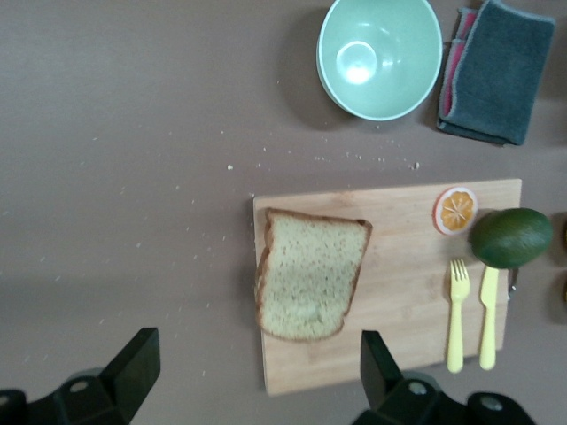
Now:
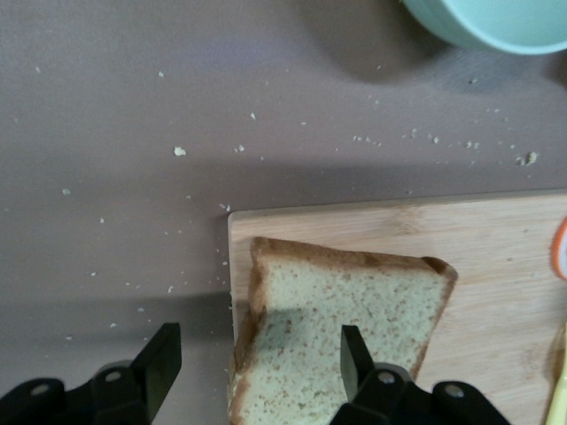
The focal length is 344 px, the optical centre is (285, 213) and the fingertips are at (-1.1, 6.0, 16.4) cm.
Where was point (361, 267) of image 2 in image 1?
[319, 220]
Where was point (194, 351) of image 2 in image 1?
[235, 273]
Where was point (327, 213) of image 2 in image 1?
[303, 196]
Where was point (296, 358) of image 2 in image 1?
[289, 268]
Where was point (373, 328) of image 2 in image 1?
[328, 254]
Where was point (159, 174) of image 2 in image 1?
[220, 179]
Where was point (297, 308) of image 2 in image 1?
[288, 241]
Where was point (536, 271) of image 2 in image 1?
[425, 228]
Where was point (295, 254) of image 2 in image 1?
[286, 213]
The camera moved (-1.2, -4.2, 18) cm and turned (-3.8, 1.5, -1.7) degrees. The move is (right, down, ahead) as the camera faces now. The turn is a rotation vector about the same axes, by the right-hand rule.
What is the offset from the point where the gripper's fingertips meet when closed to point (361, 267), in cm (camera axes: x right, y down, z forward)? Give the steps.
In image 1: (319, 220)
Lens distortion: small
With the camera's turn undone = (319, 220) rotated by (3.8, -1.5, 1.7) degrees = (310, 198)
Disparity in y = 198 - 267 = -69 px
Pixels from centre = 198 - 213 = -15 px
Depth = (focal length * move down - pixels from centre * move ahead) / disparity = (344 * (-4.2) - (-15) * 18) / (-69) = (-1444.8 - (-270)) / (-69) = -1174.8 / (-69) = 17.0 cm
Right of the camera = (x - centre x) * depth / focal length = (361 - 285) * 17.0 / 344 = 3.8 cm
Down from the camera = (y - centre y) * depth / focal length = (267 - 213) * 17.0 / 344 = 2.7 cm
Offset = (right, down, depth) - fingertips = (3.8, 2.7, 17.0) - (-1.1, 6.0, 16.4) = (4.9, -3.3, 0.6) cm
Between the fingers? no
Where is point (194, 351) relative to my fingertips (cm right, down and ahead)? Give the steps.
In image 1: (235, 273)
Lens distortion: small
With the camera's turn undone = (235, 273) rotated by (3.8, -1.5, 1.7) degrees = (225, 248)
Disparity in y = 248 - 351 = -103 px
Pixels from centre = 248 - 213 = 35 px
Depth = (focal length * move down - pixels from centre * move ahead) / disparity = (344 * (-4.2) - 35 * 18) / (-103) = (-1444.8 - 630) / (-103) = -2074.8 / (-103) = 20.1 cm
Right of the camera = (x - centre x) * depth / focal length = (194 - 285) * 20.1 / 344 = -5.3 cm
Down from the camera = (y - centre y) * depth / focal length = (351 - 213) * 20.1 / 344 = 8.1 cm
Offset = (right, down, depth) - fingertips = (-5.3, 8.1, 20.1) - (-1.1, 6.0, 16.4) = (-4.2, 2.1, 3.7) cm
Between the fingers? no
